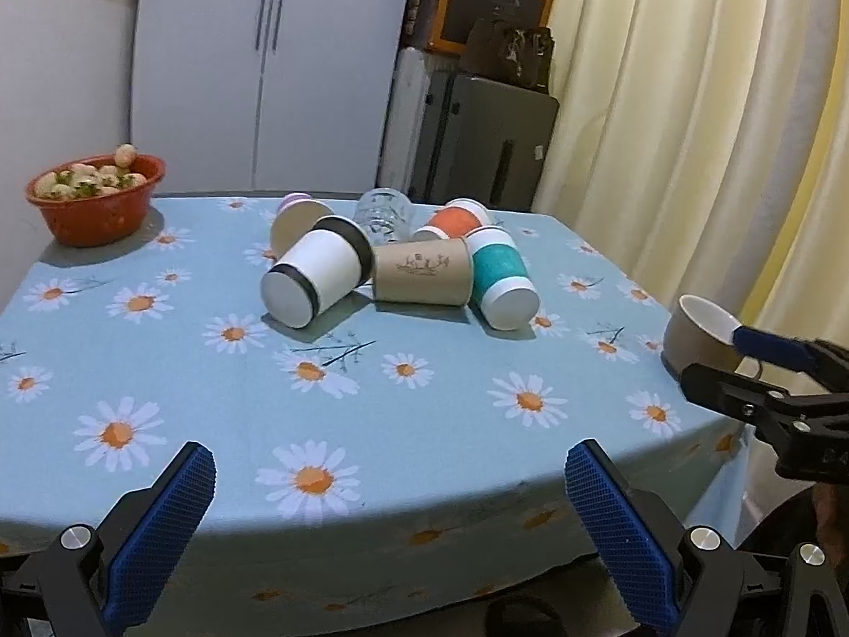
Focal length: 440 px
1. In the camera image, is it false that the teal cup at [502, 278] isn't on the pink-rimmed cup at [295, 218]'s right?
Yes.
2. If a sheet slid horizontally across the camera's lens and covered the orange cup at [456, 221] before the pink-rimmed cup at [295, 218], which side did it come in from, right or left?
Right.
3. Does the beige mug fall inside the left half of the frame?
No.
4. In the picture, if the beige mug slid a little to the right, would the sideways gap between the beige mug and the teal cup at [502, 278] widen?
Yes.
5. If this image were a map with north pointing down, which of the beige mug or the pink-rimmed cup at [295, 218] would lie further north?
The beige mug.
